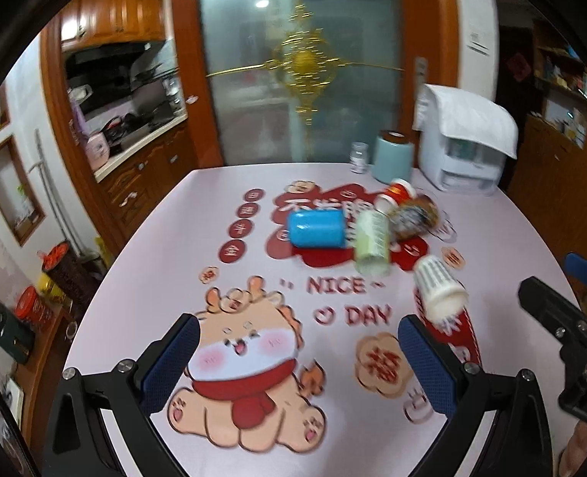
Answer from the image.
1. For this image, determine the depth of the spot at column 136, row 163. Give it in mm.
1290 millimetres
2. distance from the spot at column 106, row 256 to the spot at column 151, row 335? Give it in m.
1.240 metres
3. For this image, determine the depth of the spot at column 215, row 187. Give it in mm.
653 millimetres
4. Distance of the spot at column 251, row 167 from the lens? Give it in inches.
29.1 inches
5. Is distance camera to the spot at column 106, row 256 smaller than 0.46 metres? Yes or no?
no
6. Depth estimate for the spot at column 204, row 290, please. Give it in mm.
377 millimetres
